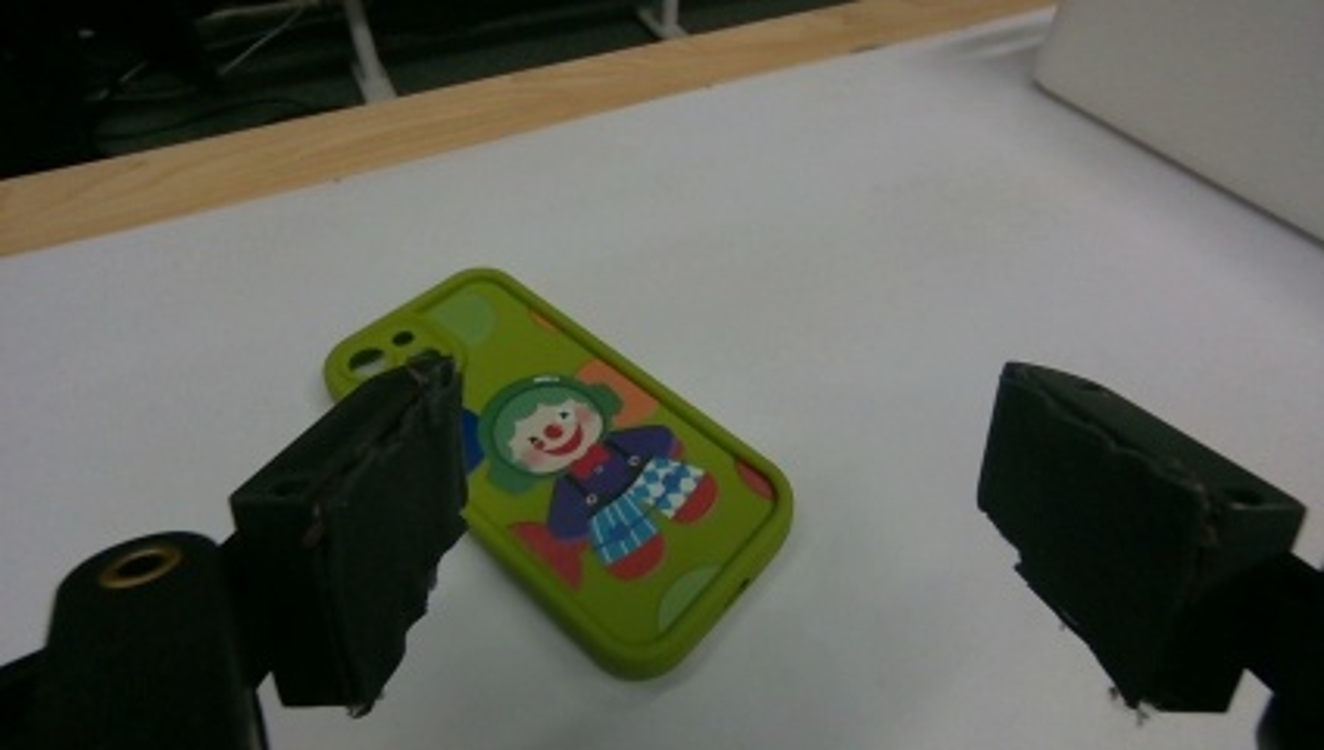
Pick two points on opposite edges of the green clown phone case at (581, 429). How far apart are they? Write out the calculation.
Actual span ≈ 7.4 cm
Edges: (476, 535), (642, 369)
Apparent span = √((642 − 476)² + (535 − 369)²) = 235 px
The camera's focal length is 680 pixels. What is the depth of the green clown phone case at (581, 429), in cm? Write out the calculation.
Distance from the camera = focal length × actual span / apparent span = 680 × 7.4 / 235 = 21.4 cm
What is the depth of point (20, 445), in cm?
21.2
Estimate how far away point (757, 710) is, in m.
0.174
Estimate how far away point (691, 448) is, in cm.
21.1
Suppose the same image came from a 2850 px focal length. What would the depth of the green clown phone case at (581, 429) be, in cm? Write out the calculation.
Distance from the camera = focal length × actual span / apparent span = 2850 × 7.4 / 235 = 89.7 cm
